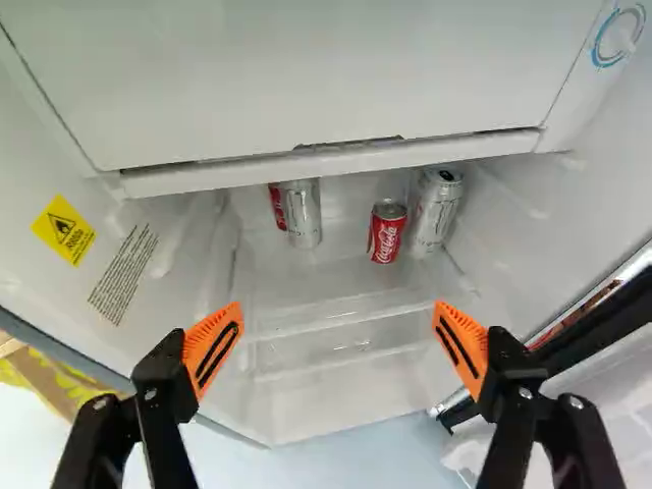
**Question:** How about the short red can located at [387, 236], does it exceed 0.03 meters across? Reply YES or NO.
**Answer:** YES.

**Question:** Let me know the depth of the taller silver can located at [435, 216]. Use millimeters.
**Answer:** ~366 millimeters.

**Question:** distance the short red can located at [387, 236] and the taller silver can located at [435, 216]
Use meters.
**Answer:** ~0.077 meters.

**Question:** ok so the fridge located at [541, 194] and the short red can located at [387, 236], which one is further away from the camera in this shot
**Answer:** The short red can.

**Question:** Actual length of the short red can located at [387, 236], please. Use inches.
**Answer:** ~4.3 inches.

